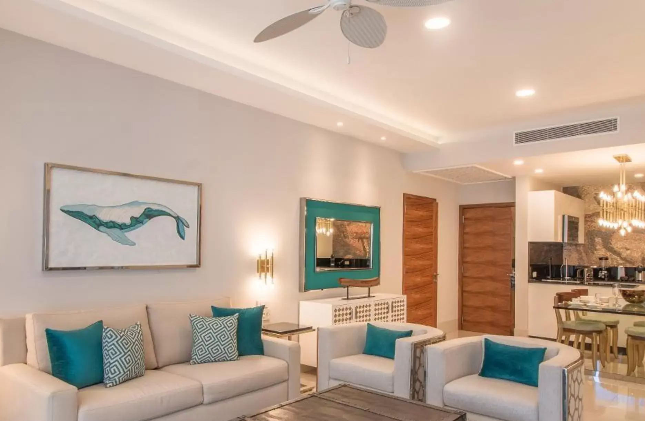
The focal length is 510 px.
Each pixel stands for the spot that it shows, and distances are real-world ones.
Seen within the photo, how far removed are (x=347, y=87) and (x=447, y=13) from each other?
170 cm

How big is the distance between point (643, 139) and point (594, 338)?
216cm

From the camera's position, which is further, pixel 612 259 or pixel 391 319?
pixel 612 259

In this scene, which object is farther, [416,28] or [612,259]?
[612,259]

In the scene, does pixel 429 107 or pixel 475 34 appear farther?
pixel 429 107

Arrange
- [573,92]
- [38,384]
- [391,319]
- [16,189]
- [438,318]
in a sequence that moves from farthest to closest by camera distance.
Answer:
[438,318] > [391,319] > [573,92] > [16,189] > [38,384]

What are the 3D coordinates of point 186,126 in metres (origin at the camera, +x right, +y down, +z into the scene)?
(-1.21, -0.73, 4.50)

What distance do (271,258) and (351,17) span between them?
2.88 m

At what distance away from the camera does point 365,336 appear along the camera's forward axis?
4543 millimetres

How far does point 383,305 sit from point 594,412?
8.08 ft

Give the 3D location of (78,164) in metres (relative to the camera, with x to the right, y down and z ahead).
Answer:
(-1.81, -0.33, 3.71)

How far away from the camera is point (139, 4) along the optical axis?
11.4ft

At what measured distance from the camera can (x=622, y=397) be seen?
4742 mm

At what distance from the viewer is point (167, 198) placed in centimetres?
426

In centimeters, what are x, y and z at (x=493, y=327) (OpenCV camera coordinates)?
(276, 193, 828)

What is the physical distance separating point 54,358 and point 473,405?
2.73 metres

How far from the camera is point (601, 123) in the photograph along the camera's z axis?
5.70 metres

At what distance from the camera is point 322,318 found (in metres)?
5.35

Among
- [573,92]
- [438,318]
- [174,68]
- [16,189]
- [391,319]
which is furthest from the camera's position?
[438,318]

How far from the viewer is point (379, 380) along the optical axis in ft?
12.8

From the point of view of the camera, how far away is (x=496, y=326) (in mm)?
8251

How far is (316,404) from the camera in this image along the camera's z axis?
2864 mm

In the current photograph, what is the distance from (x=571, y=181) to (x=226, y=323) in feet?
21.0
